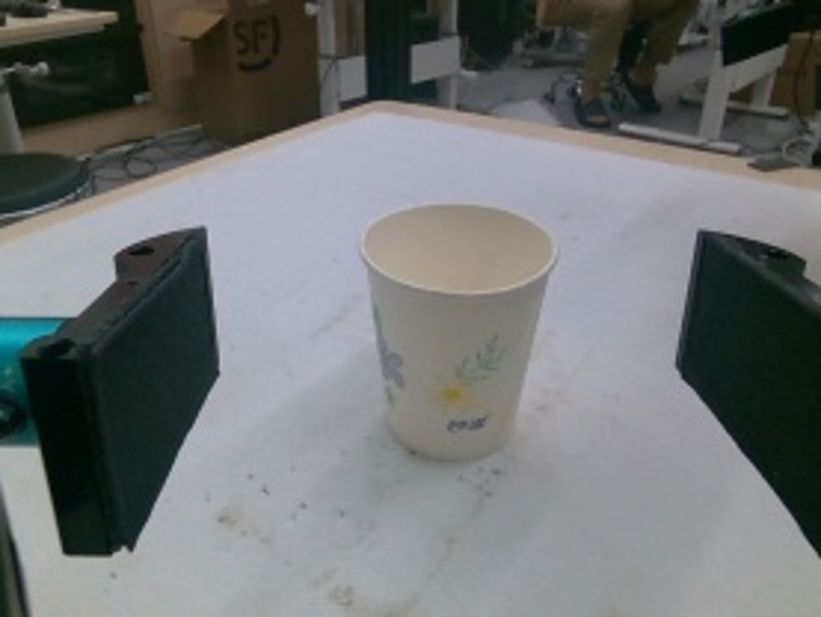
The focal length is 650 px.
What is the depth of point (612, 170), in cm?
55.1
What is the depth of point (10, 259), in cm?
40.2
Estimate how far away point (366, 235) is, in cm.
23.7
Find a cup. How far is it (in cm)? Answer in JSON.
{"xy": [457, 327], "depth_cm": 20.9}
